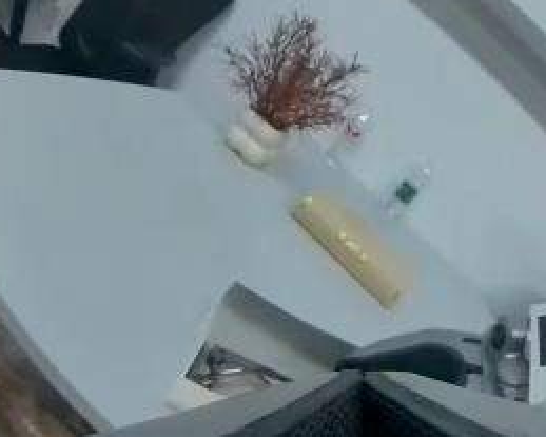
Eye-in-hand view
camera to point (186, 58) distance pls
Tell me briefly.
The depth is 117.0 centimeters.

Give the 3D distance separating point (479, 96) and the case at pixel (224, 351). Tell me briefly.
That's roughly 103.7 centimeters.

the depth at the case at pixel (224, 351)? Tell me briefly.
That's 22.3 centimeters.

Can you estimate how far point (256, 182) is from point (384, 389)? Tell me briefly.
~47.1 centimeters

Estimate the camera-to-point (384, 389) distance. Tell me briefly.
8.7 centimeters or so.

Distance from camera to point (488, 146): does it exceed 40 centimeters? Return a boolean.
true

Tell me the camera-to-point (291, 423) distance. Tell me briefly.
About 7.1 centimeters.

